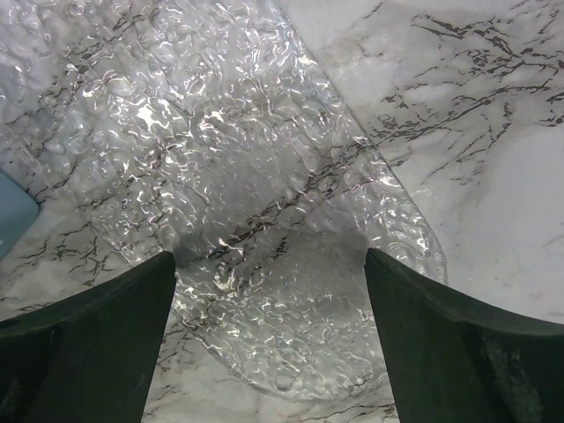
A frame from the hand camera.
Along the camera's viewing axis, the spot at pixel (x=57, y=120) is fourteen centimetres out.
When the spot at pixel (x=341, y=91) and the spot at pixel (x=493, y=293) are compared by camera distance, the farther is the spot at pixel (x=493, y=293).
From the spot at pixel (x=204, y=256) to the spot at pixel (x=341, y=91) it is nine centimetres.
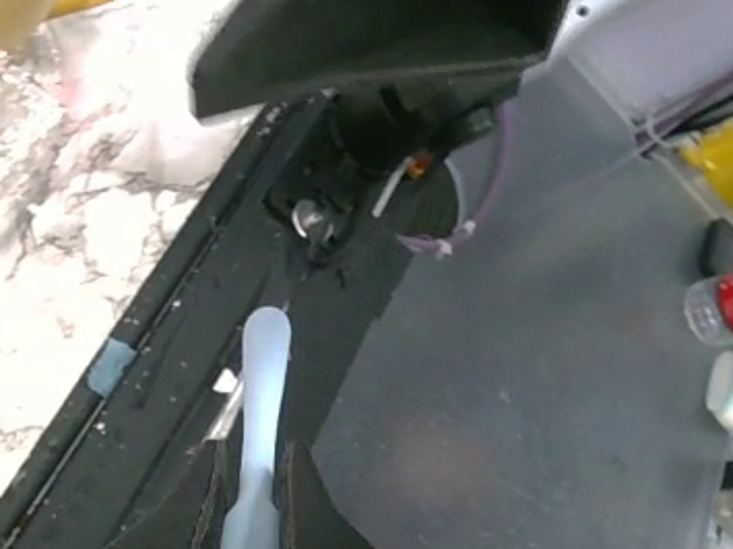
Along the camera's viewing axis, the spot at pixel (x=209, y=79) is sixteen centimetres out.
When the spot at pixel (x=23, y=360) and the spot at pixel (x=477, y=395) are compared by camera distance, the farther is the spot at pixel (x=477, y=395).
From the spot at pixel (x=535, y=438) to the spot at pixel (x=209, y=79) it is fifty-two centimetres.
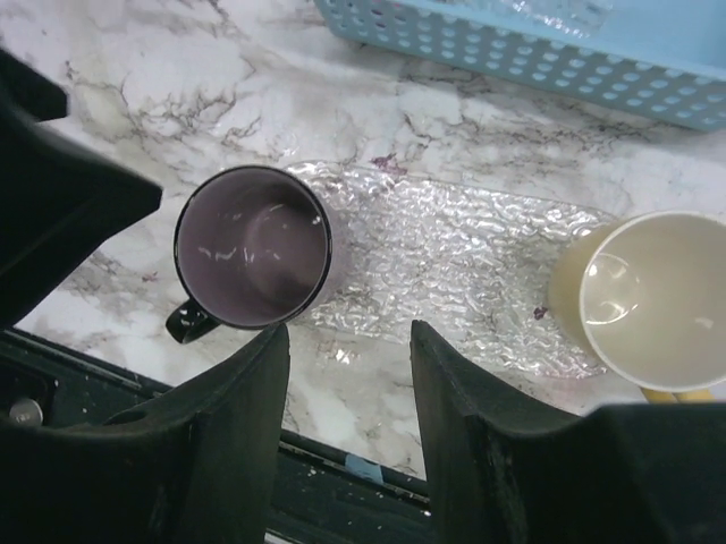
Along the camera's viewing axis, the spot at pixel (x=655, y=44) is twenty-nine centimetres out.
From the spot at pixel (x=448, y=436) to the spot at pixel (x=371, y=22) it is twenty-seven centimetres.
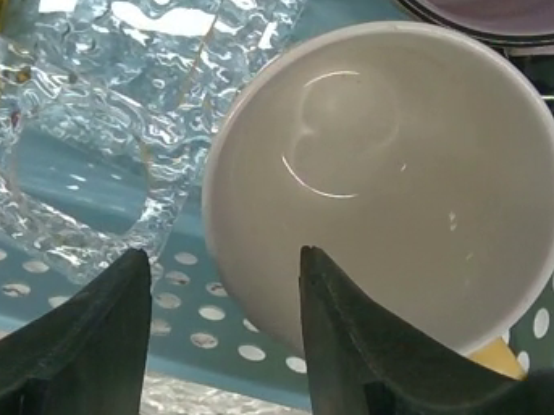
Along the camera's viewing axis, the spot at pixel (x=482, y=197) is sixteen centimetres out.
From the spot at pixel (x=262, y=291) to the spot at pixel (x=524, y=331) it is nine centimetres.
